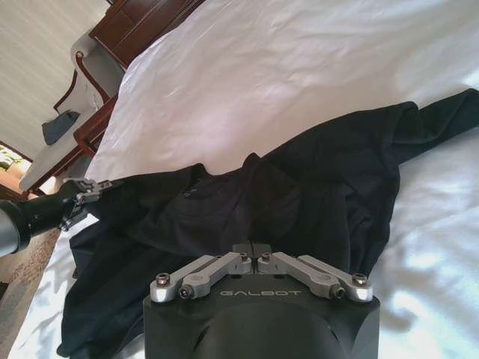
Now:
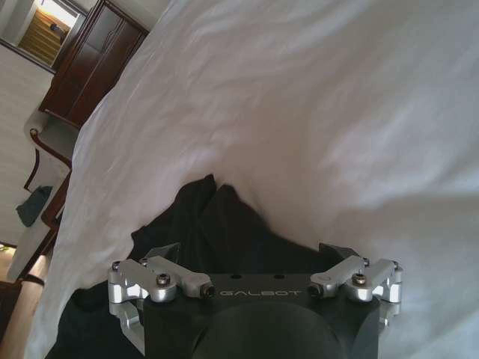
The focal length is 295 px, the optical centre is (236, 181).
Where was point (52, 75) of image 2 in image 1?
[108, 5]
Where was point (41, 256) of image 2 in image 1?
[52, 176]
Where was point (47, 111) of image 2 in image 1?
[96, 38]
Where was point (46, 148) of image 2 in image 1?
[86, 74]
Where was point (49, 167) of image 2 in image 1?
[83, 94]
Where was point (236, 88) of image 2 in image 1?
[324, 40]
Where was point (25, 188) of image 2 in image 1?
[55, 108]
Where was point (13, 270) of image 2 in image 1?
[25, 182]
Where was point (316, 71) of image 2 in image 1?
[409, 34]
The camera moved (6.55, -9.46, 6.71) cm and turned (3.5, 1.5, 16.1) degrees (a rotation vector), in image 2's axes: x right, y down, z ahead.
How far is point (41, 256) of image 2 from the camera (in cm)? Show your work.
Match in image 1: (52, 176)
Lens distortion: small
Corrected for the turn = (52, 176) rotated by (-3.5, -1.5, -16.1) degrees = (49, 247)
Disparity in y = 247 - 256 = -9 px, too small to triangulate
Depth: about 385.0 cm
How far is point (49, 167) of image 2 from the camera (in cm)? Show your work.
Match in image 1: (83, 94)
Lens distortion: small
Corrected for the turn = (83, 94) rotated by (-3.5, -1.5, -16.1) degrees = (59, 159)
Disparity in x = 59 - 49 = 10 px
Pixels from centre = 59 - 236 = -177 px
Depth = (focal length * move right - pixels from centre * move ahead) / disparity = (295 * 6.55 - (-177) * 6.71) / 10 = (1932.25 - (-1187.67)) / 10 = 3119.92 / 10 = 312.0 cm
